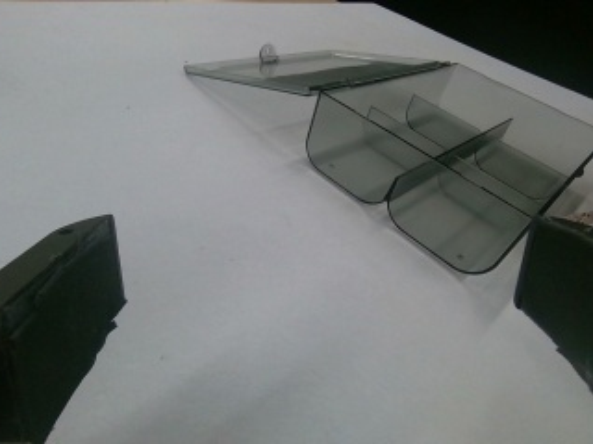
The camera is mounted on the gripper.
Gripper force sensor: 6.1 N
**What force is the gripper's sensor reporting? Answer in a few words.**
6.1 N

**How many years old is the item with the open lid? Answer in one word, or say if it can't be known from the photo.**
Unknown

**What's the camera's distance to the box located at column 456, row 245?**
Approximately 8.1 inches

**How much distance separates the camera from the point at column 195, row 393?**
Approximately 4.9 inches

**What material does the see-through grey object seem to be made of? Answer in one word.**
Plastic

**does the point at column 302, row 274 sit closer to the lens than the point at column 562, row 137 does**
Yes

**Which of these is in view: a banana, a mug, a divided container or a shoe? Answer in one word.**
Container

